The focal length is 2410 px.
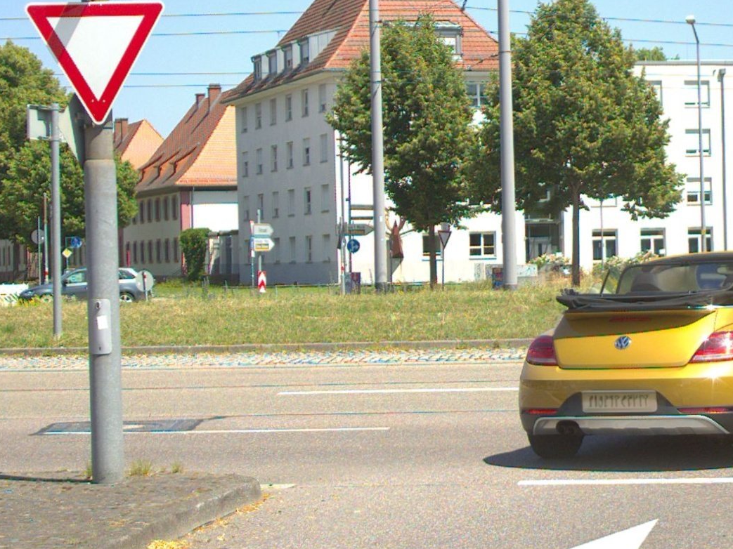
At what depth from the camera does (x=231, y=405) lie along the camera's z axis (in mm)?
22521

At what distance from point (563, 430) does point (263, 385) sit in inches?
361

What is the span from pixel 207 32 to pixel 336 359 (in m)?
14.1

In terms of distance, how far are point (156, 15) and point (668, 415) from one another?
13.6 feet

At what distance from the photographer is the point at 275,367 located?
27.6 m

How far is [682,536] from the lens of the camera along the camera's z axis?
12.4 meters

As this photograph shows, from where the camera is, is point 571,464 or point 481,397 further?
point 481,397

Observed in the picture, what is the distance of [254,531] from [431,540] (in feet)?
3.49

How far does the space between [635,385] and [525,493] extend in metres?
1.24

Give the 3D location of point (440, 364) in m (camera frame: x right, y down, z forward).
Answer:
(0.85, 1.03, 27.67)

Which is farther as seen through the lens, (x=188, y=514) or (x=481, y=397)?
(x=481, y=397)

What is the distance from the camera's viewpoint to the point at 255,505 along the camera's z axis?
555 inches

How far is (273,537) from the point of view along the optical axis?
12760 millimetres

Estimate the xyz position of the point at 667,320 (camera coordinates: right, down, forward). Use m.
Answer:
(1.99, 0.30, 15.87)

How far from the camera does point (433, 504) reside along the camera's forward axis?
1424 cm

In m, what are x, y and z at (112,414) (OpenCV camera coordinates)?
(-2.30, 1.26, 21.85)

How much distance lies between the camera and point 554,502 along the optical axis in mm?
14220

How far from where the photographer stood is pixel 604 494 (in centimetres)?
1470

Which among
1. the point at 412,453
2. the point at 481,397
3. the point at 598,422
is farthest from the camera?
the point at 481,397

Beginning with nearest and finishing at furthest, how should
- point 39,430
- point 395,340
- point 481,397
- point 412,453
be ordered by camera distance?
point 412,453 → point 39,430 → point 481,397 → point 395,340

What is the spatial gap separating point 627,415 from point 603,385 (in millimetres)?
264

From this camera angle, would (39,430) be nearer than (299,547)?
No

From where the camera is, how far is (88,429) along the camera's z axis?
20.2m
